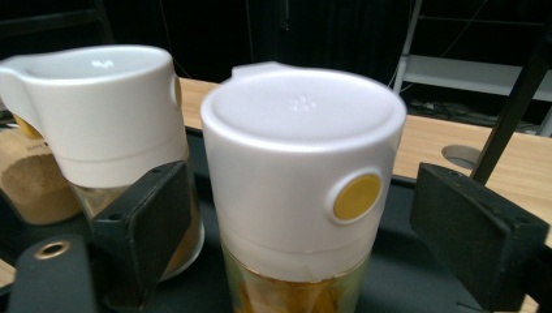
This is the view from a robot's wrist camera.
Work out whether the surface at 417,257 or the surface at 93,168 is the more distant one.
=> the surface at 417,257
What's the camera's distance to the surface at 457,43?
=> 1.444 meters
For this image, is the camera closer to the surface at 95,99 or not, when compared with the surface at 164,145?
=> yes
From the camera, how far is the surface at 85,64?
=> 0.103 meters
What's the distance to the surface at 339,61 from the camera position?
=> 1.911 meters
